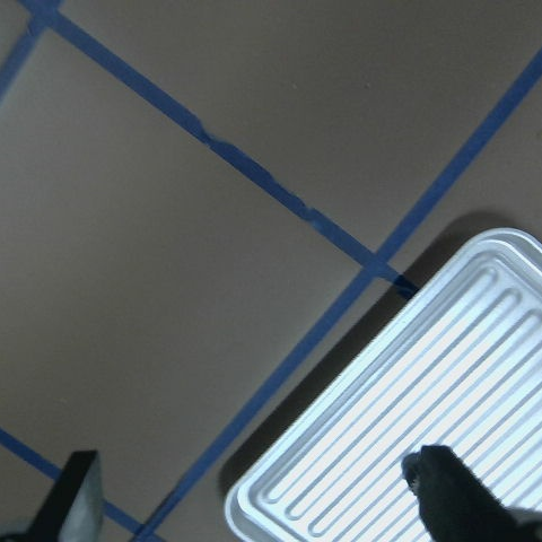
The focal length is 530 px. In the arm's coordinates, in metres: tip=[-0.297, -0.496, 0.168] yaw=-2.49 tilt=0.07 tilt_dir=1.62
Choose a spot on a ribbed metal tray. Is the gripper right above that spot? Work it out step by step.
Ribbed metal tray: at (470, 372)
Going straight down, the gripper lands at: (248, 318)
Offset right in the picture ≈ 0.137 m
Offset up in the picture ≈ -0.034 m
Picture right, in the arm's axes = (cos(yaw), sin(yaw)) = (cos(-2.49), sin(-2.49)) = (-0.795, -0.606)
Picture up, in the arm's axes = (-sin(yaw), cos(yaw)) = (0.606, -0.795)
Move = offset right · picture right + offset up · picture up = 0.137 · (-0.795, -0.606) + (-0.034) · (0.606, -0.795) = (-0.130, -0.056) m
Target = tip + move = (-0.297, -0.496) + (-0.130, -0.056) = (-0.427, -0.552) m
Length of the move = √((-0.130)² + (-0.056)²) = 0.142 m
Lined up (within 0.02 m)? 0.142 ≥ 0.02, so no
